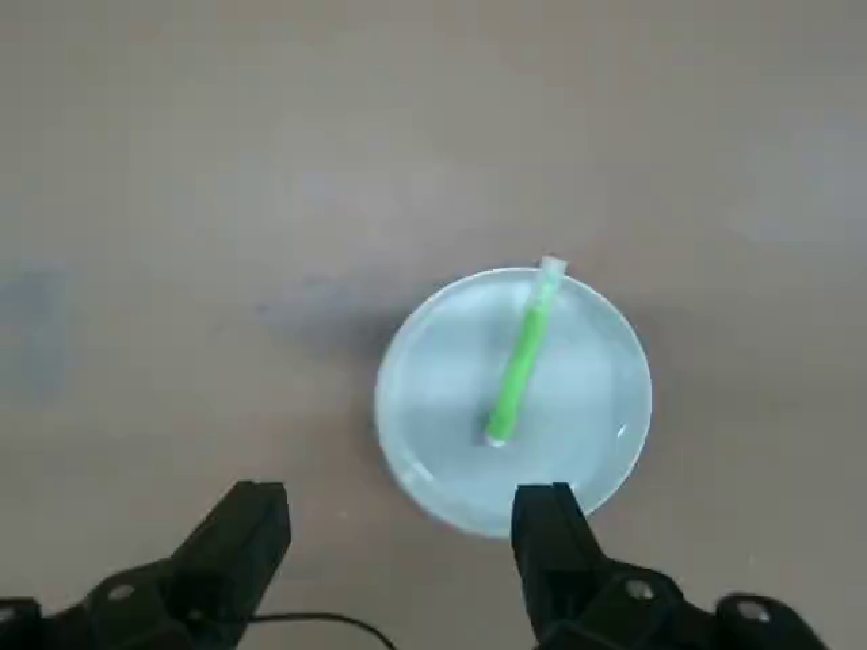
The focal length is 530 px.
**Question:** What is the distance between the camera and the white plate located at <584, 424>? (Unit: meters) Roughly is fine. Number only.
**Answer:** 0.37

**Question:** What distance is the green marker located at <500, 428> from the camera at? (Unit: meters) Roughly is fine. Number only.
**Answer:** 0.36

